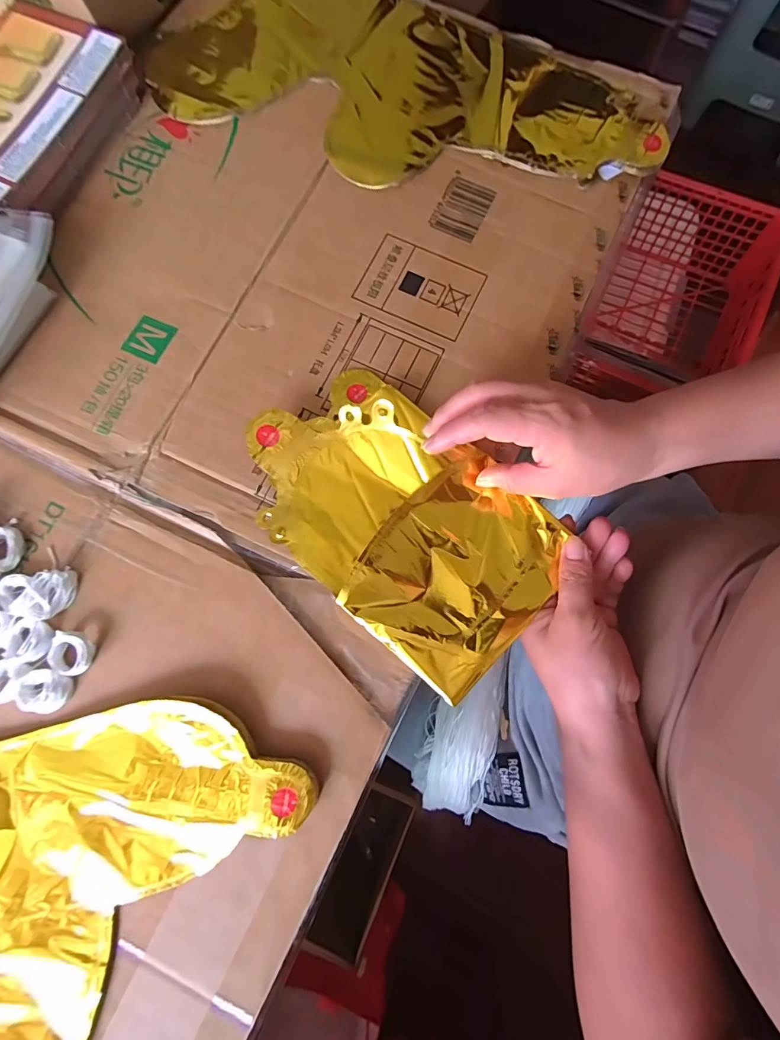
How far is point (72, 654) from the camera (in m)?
0.290
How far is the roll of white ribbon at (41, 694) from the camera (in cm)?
28.7
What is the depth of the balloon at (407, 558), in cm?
30.7
